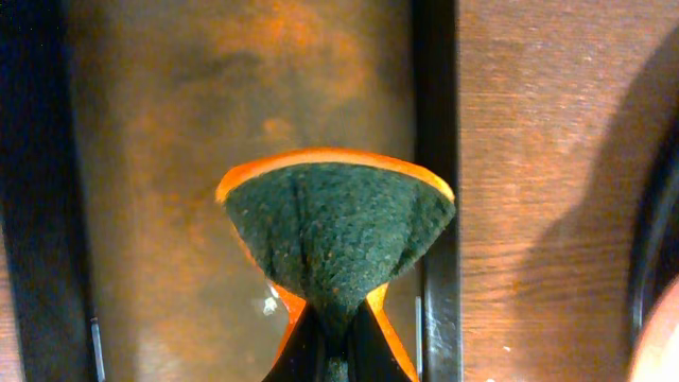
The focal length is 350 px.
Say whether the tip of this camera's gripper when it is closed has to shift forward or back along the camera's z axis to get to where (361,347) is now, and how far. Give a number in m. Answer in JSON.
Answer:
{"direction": "back", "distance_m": 0.030}

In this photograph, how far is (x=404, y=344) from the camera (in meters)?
0.190

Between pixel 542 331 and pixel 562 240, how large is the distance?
0.055 meters

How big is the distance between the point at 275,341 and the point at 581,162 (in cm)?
19.7

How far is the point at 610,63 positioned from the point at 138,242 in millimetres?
272

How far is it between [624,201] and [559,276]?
2.23 inches

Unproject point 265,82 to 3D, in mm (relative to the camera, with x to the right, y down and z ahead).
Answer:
(-38, -56, 175)

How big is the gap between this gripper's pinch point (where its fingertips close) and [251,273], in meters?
0.099

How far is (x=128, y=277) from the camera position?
179mm

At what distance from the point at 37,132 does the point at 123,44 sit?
2.24 inches

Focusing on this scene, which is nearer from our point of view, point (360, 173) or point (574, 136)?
point (360, 173)

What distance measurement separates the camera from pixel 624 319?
20.1 cm

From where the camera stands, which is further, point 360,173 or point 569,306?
point 569,306

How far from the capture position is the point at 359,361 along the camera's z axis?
6.2 centimetres

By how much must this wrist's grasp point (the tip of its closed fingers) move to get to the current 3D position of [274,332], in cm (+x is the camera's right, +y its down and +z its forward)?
(-3.5, 4.3, 9.1)

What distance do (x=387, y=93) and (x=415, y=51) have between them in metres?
0.026

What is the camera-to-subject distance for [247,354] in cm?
18.6

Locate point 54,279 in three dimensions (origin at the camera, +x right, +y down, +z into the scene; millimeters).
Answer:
(-131, 40, 156)

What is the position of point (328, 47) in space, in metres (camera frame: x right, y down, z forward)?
(-0.006, -0.074, 0.175)

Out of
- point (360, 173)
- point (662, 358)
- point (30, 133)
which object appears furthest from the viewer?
point (662, 358)

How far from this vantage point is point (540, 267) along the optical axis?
7.70 inches

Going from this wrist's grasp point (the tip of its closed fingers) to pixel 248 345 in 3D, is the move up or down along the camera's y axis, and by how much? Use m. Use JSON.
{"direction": "down", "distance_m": 0.050}

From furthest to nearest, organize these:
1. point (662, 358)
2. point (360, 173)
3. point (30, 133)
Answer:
point (662, 358), point (30, 133), point (360, 173)

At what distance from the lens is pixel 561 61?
0.186m

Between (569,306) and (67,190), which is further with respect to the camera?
(569,306)

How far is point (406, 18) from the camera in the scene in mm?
177

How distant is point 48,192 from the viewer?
15.5 cm
